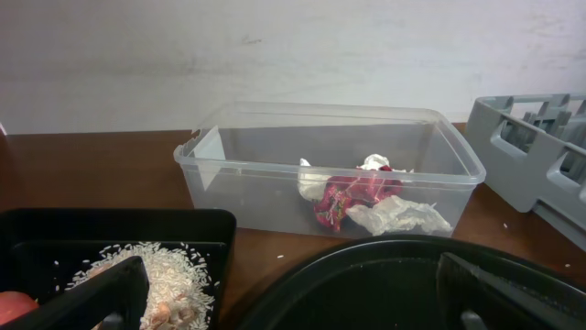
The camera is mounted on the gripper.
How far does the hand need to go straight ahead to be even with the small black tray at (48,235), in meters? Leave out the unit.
0.190
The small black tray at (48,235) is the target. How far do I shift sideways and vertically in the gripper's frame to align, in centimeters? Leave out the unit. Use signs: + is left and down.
(27.5, 14.3)
